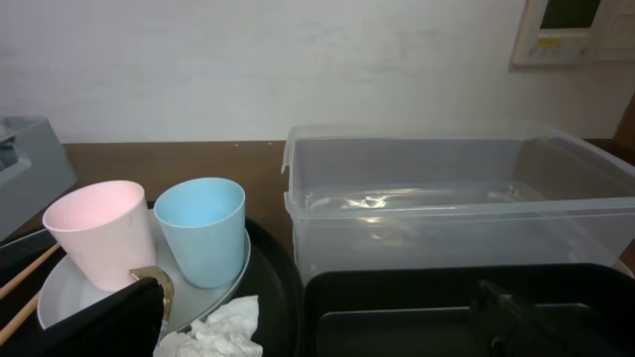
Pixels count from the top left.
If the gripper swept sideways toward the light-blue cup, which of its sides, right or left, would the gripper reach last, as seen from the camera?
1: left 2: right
1
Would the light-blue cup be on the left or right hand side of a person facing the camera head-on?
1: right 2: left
1
